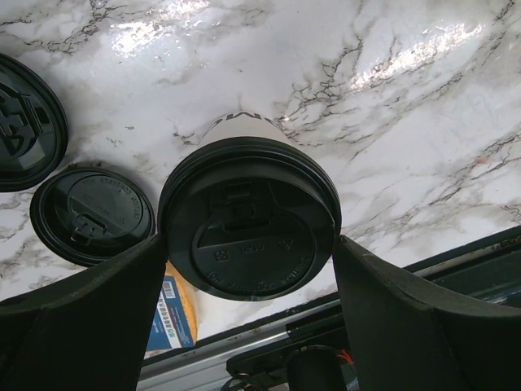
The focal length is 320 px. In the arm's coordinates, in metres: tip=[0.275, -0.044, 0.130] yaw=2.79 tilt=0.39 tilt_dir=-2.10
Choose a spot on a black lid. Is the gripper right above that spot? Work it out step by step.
Black lid: at (89, 213)
Going straight down, the gripper lands at: (249, 239)
Offset right in the image ≈ -0.130 m
Offset up in the image ≈ -0.047 m, after correcting for the viewing angle (in raw pixels, the point is above the landing spot)
Image right, in the arm's axes = (cos(yaw), sin(yaw)) = (cos(2.79), sin(2.79)) = (-0.939, 0.344)
Image up, in the arm's axes = (-sin(yaw), cos(yaw)) = (-0.344, -0.939)
Move = offset right × image right + offset up × image up = -0.130 × (-0.939, 0.344) + (-0.047) × (-0.344, -0.939) = (0.138, -0.001) m
Goal = tip + move = (0.275, -0.044) + (0.138, -0.001) = (0.413, -0.045) m
Length of the move = √(0.138² + (-0.001)²) = 0.138 m
Lined up (within 0.02 m)? 0.138 ≥ 0.02, so no
